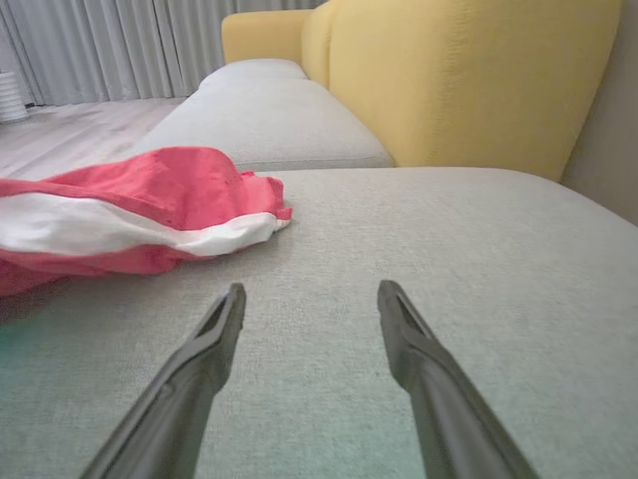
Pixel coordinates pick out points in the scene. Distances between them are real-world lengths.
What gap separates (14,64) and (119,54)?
1001mm

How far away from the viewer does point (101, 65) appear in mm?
3222

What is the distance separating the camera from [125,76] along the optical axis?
330.4 centimetres

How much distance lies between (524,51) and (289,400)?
2.019 feet

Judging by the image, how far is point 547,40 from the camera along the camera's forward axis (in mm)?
522

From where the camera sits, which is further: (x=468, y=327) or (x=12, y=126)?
(x=12, y=126)

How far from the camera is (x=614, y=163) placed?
0.576m

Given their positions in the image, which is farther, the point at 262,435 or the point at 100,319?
the point at 100,319

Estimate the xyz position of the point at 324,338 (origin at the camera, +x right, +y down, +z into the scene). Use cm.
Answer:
(0.3, 6.1, 19.8)

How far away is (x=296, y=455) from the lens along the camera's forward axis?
0.145 meters

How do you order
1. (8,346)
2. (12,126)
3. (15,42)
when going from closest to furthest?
(8,346) → (12,126) → (15,42)

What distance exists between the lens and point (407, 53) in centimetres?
65.7

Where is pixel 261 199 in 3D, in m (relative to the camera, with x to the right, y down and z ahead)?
(-0.048, -0.032, 0.273)

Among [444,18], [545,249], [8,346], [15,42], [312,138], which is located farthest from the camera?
[15,42]

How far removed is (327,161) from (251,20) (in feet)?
8.427

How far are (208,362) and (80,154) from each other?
2.252 metres

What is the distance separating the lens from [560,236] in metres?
0.306

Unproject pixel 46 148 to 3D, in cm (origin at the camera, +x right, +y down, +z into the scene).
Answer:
(-166.9, -56.3, 195.0)

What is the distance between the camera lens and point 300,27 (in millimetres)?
2529

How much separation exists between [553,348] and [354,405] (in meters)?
0.130

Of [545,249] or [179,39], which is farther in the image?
[179,39]

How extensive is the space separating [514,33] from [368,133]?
31.3 cm

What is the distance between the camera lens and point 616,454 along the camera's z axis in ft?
0.480
